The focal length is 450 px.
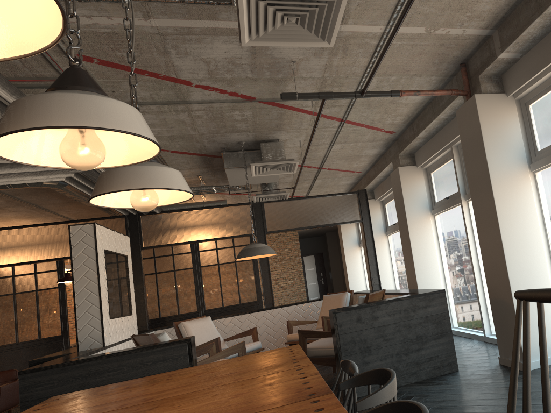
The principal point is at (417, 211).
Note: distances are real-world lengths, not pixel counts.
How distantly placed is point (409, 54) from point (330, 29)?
4.79 ft

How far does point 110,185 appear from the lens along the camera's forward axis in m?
1.63

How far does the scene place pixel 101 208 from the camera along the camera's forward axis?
6.98m

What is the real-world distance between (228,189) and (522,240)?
5185 mm

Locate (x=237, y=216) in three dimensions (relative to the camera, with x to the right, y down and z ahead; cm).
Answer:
(-323, 10, 802)

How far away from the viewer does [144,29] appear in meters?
3.22

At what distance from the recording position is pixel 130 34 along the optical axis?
189 centimetres

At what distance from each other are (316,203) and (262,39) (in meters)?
5.77

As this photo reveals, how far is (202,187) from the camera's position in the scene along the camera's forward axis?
721 centimetres

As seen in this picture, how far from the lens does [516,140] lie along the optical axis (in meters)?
4.48

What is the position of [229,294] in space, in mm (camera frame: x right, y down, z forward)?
(-3659, 1637, 8725)

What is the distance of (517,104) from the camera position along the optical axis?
4594 mm

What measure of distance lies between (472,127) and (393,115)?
171 centimetres

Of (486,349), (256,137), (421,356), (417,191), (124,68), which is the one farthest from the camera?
(417,191)

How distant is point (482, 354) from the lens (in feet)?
16.6

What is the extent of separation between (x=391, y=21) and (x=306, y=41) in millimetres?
929

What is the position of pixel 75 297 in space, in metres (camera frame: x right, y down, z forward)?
(-3.46, 0.88, 4.54)

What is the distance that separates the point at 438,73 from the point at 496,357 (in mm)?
3121

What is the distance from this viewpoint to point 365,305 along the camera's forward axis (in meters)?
4.31

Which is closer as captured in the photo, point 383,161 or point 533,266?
point 533,266

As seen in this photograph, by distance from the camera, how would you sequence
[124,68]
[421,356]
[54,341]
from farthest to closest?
[54,341], [421,356], [124,68]

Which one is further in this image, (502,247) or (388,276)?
(388,276)

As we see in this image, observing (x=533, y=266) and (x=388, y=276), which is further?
(x=388, y=276)
